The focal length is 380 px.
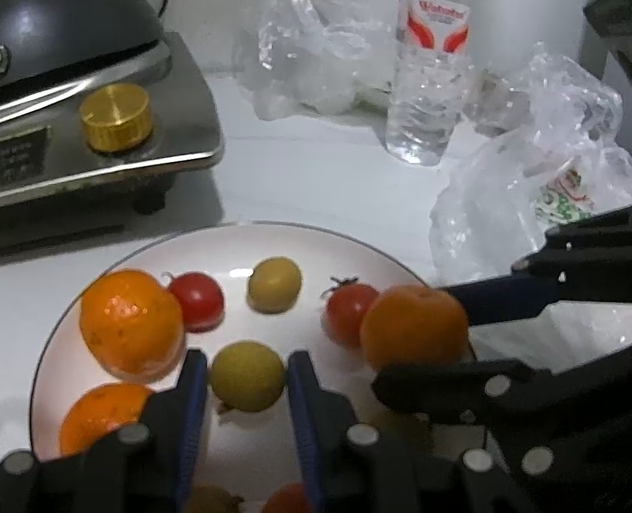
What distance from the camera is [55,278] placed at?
0.627ft

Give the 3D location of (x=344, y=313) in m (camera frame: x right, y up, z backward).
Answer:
(0.013, -0.024, -0.163)

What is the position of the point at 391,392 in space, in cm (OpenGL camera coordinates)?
(2.7, -4.5, -12.2)

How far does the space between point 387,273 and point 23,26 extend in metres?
0.334

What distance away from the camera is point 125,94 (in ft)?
0.549

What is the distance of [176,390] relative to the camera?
0.299 ft

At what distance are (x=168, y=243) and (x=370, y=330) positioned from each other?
4.24 inches

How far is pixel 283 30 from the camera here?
33.4cm

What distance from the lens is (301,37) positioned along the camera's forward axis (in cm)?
33.3

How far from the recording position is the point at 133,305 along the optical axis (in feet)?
0.415

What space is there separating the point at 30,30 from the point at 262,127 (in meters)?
0.246

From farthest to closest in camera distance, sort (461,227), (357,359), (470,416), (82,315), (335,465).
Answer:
1. (461,227)
2. (357,359)
3. (82,315)
4. (470,416)
5. (335,465)

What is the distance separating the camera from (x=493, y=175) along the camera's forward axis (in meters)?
0.272

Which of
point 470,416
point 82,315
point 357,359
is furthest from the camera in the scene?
point 357,359

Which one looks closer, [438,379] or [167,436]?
[167,436]

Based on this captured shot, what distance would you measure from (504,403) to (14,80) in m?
0.351

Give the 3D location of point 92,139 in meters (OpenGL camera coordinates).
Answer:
(-0.112, 0.062, -0.165)

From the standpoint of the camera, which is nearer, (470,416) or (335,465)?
(335,465)

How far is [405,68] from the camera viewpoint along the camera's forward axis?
293 mm

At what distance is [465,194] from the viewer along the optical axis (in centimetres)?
27.0

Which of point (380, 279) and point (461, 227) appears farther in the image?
point (461, 227)

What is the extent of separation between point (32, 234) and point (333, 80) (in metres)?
0.316

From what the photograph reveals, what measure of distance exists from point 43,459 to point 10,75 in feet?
0.928
